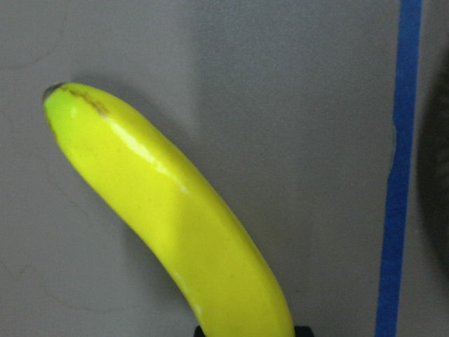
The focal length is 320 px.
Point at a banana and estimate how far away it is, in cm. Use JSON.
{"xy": [133, 166], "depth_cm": 12.8}
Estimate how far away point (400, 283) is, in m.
0.160
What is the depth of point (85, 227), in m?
0.172
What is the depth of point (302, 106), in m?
0.160
